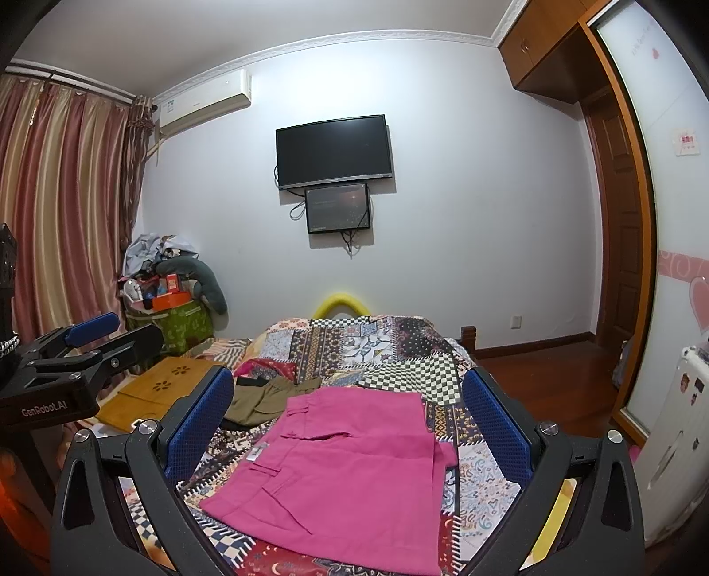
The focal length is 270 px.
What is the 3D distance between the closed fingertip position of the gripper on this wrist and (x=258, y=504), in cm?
29.8

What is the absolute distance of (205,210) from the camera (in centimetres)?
180.3

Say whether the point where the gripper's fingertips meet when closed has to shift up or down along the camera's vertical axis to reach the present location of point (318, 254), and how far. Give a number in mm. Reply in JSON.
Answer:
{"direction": "up", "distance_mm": 293}

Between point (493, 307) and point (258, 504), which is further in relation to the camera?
point (493, 307)

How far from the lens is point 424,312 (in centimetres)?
177.4

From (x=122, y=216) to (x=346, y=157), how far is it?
181.6 centimetres

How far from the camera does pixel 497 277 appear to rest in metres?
1.666

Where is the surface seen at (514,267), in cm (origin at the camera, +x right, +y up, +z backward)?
(117.3, 18.7, -163.6)

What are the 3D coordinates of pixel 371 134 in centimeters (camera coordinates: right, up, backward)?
(16.3, 100.6, -150.9)

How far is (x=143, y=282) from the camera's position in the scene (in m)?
1.662

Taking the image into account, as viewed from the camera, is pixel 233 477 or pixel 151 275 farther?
pixel 151 275

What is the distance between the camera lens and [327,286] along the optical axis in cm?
180.8

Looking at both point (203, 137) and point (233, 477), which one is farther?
point (203, 137)

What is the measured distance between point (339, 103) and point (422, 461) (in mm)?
1961

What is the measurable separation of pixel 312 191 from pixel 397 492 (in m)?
1.625

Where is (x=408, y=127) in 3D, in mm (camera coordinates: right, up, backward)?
(417, 1093, -1524)

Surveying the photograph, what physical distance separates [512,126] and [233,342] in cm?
227.8

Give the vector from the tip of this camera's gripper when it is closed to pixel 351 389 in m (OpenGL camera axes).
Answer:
(0.013, -0.179, -0.466)

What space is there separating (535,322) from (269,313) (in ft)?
6.524

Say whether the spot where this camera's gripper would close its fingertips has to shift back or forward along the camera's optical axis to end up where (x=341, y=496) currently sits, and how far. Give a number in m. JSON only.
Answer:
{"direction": "forward", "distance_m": 0.168}

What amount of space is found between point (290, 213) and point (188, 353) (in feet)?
3.566

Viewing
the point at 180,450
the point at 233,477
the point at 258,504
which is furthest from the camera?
the point at 233,477

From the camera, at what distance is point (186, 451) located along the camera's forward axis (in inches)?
2.76

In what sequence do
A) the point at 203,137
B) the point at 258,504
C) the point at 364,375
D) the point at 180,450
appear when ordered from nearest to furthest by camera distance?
the point at 180,450 < the point at 258,504 < the point at 364,375 < the point at 203,137

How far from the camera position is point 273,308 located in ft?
6.170

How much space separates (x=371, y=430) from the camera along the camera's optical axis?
0.491 meters

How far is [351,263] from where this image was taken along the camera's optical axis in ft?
5.771
